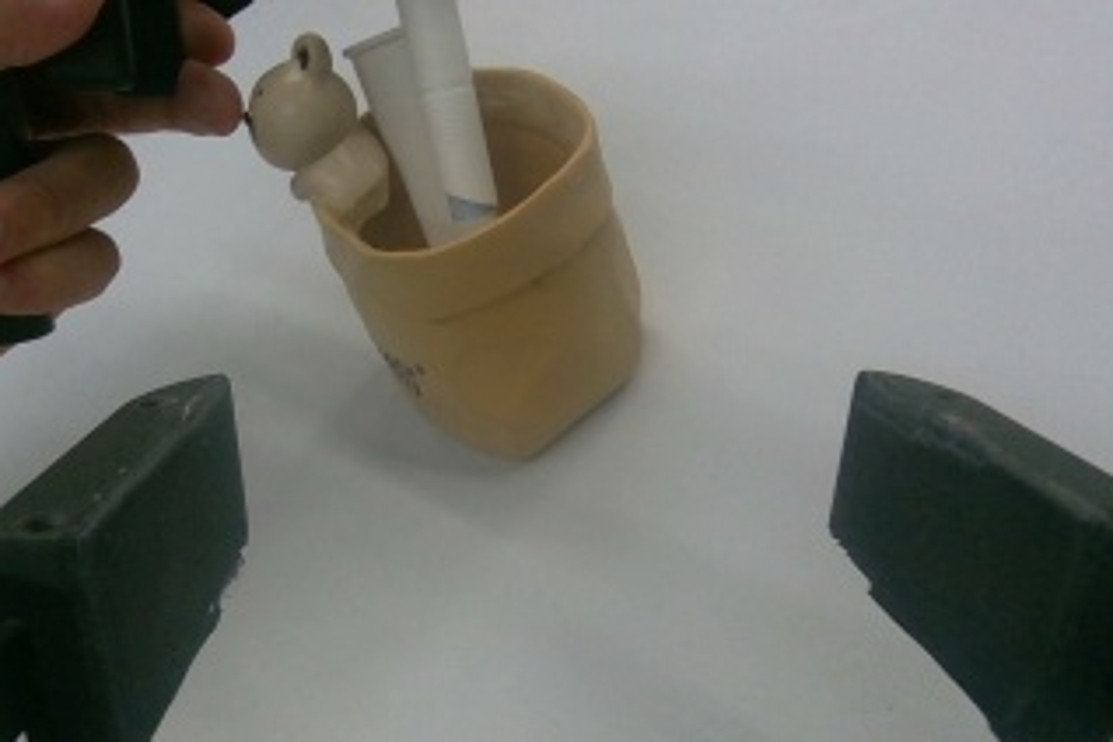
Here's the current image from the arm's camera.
### What's the bear's width?
2.2 centimeters.

